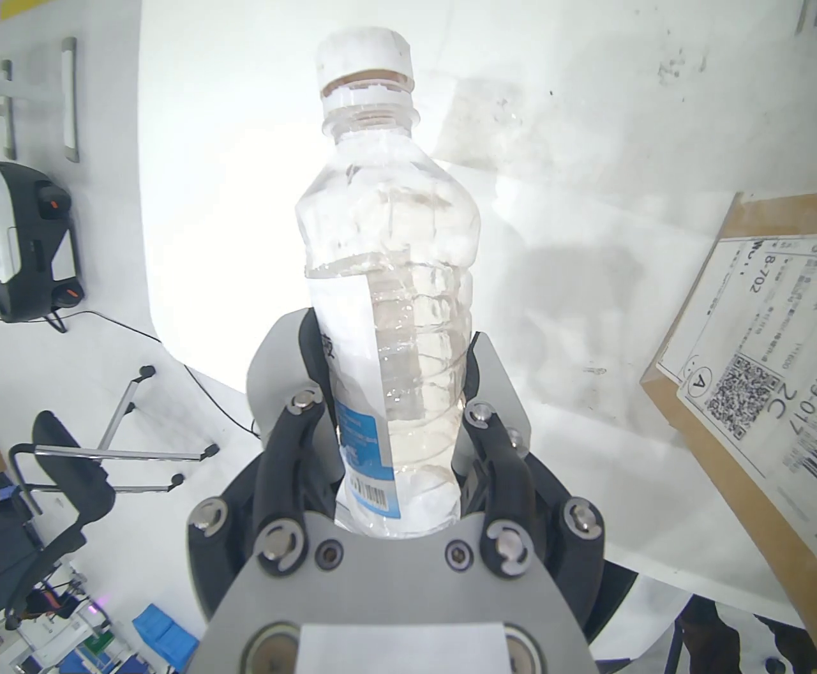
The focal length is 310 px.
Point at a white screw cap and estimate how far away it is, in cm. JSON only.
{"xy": [364, 55], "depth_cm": 8.5}
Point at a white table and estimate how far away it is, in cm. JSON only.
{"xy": [574, 191], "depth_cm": 16.9}
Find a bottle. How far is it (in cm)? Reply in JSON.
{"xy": [390, 256], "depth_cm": 8.9}
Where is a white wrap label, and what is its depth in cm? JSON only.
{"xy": [355, 408], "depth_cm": 10.8}
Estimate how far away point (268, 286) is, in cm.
26.7
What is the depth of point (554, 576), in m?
0.061
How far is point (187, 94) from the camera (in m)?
0.236
